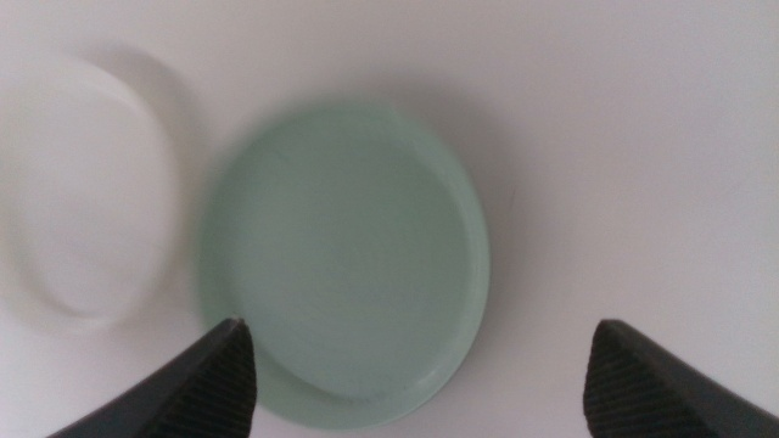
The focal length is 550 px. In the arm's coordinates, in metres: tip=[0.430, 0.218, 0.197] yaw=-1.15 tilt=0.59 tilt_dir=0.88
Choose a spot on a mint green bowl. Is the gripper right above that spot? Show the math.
Mint green bowl: pixel (345, 248)
Where the gripper would land: (501, 338)
Gap right in the image ≈ -0.087 m
Gap up in the image ≈ 0.051 m
Image right, in the arm's axes = (cos(yaw), sin(yaw)) = (cos(-1.15), sin(-1.15)) = (0.408, -0.913)
Image up, in the arm's axes = (-sin(yaw), cos(yaw)) = (0.913, 0.408)
Move = gap right × image right + gap up × image up = -0.087 × (0.408, -0.913) + 0.051 × (0.913, 0.408) = (0.011, 0.100) m
Goal = tip + move = (0.430, 0.218) + (0.011, 0.100) = (0.441, 0.318) m
Distance to move = √(0.011² + 0.100²) = 0.101 m
Lined up (within 0.02 m)? 0.101 ≥ 0.02, so no
